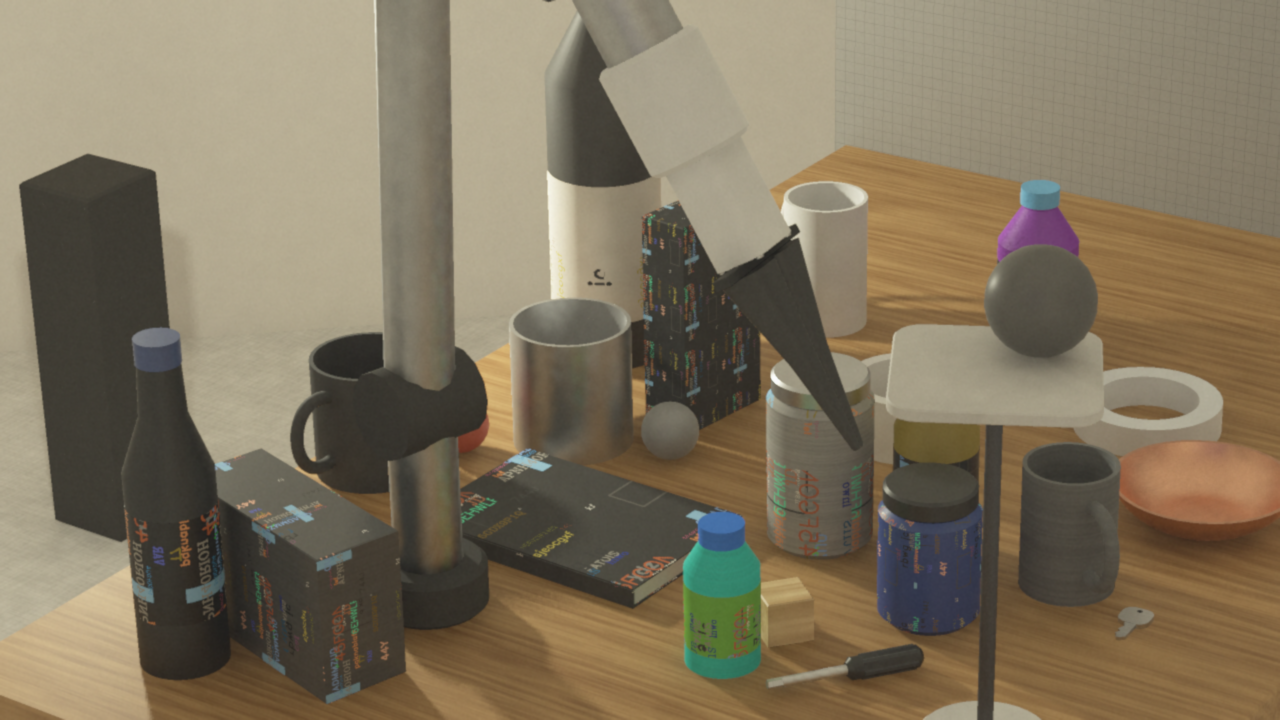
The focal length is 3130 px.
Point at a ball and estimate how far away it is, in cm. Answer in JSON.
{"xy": [1041, 300], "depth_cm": 180.8}
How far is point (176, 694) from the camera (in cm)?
201.9
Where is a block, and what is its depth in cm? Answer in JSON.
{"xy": [786, 613], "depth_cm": 205.1}
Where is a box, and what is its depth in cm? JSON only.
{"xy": [693, 325], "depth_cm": 231.8}
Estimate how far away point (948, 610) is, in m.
2.06
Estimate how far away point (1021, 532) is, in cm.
211.0
